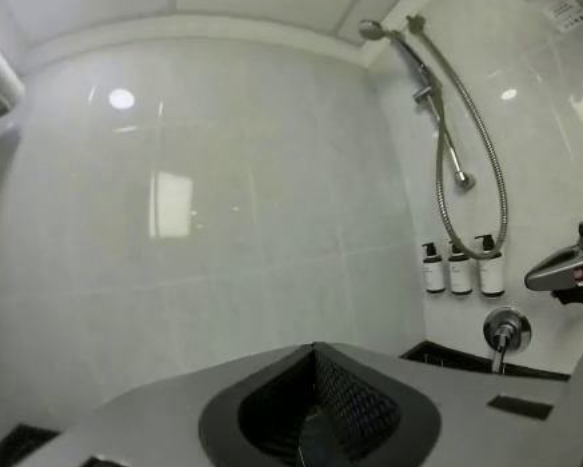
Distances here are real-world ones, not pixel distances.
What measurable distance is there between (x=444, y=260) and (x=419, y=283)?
0.457ft

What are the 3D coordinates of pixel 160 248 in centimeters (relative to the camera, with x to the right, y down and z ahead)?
(-29.6, 3.3, 41.9)

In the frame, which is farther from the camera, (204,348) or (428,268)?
(428,268)

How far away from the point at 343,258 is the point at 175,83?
2.332 ft

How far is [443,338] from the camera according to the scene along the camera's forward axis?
1.826 ft

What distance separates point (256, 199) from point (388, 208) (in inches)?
17.44

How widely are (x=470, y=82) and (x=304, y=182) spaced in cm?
58.5

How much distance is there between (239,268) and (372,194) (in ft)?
1.56

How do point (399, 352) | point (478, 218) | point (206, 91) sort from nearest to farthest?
point (478, 218)
point (206, 91)
point (399, 352)

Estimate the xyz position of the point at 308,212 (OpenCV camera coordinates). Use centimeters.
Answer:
(4.7, -5.7, 54.5)

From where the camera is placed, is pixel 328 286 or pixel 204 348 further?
pixel 328 286

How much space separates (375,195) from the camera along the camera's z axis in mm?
631

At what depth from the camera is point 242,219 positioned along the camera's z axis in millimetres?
487

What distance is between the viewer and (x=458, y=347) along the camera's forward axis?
49.7 centimetres

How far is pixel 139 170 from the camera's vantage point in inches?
16.67

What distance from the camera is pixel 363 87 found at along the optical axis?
70.8 cm

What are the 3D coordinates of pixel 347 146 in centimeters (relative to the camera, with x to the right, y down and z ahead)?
(18.2, -29.2, 62.4)

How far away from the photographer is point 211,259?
1.481 feet

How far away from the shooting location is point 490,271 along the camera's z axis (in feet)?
1.19

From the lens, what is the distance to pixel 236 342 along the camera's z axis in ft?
1.45

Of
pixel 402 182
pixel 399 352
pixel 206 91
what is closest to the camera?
pixel 206 91

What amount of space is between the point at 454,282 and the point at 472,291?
9.2cm

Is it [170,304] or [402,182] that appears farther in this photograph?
[402,182]
